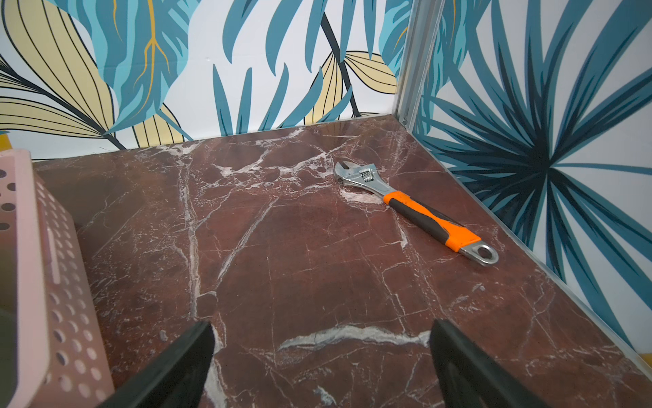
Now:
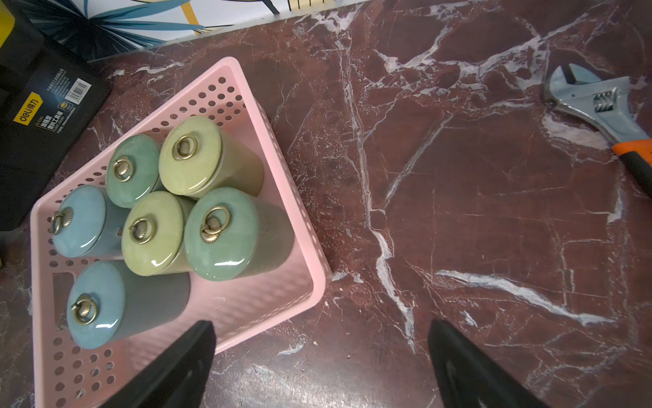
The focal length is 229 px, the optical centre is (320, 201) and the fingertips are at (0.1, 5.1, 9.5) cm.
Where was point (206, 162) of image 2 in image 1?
out of view
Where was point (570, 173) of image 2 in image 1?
[367, 220]
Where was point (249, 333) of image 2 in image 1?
out of view
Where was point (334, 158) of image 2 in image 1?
[159, 251]
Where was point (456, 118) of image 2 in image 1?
[281, 199]
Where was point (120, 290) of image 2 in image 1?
out of view
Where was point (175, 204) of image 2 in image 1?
out of view
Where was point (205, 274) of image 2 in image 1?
out of view
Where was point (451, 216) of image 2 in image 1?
[287, 277]
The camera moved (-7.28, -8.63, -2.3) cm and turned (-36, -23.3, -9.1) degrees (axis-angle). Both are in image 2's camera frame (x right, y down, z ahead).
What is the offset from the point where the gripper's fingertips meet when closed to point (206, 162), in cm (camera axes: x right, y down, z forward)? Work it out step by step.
Match in image 1: out of view, so can't triangulate
Depth by eye ≈ 22.5 cm
Right of the camera ≈ -11.2 cm
Down from the camera ≈ -3.5 cm
Offset = (right, down, depth) − fingertips = (-11.2, -3.5, 22.5) − (0.1, 5.1, 9.5) = (-11.3, -8.6, 13.0) cm
Between the fingers? no
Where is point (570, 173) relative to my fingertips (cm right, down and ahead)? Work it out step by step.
Match in image 1: (367, 220)
Lens distortion: small
Corrected for the turn = (367, 220) rotated by (36, 23.3, 9.1) degrees = (512, 68)
Shift in y = 68 − 173 = -105 px
Pixels from centre = 68 − 201 = -133 px
Depth = (focal length × move down − pixels from centre × move ahead) ÷ shift = (229 × (-8.63) − (-133) × (-2.3)) ÷ (-105) = (-1976.27 − 305.9) ÷ (-105) = -2282.17 ÷ (-105) = 21.7 cm
Right of the camera ≈ 23.8 cm
Down from the camera ≈ -2.5 cm
Offset = (right, down, depth) − fingertips = (23.8, -2.5, 21.7) − (0.1, 5.1, 9.5) = (23.7, -7.6, 12.2) cm
Between the fingers? no
